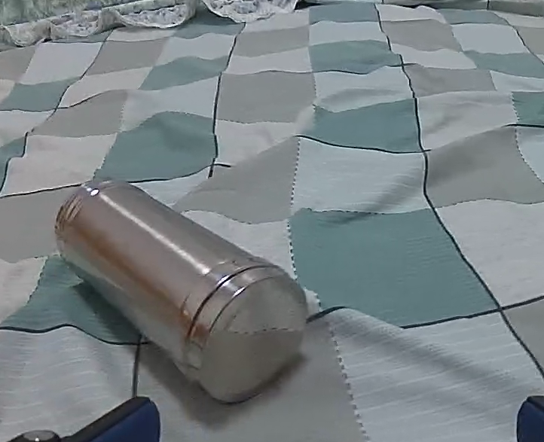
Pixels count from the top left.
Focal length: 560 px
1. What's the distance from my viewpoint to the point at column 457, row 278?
Around 31 cm.
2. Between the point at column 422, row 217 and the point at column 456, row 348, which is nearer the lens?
The point at column 456, row 348 is the nearer one.
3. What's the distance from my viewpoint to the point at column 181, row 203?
It's roughly 38 cm from the lens.
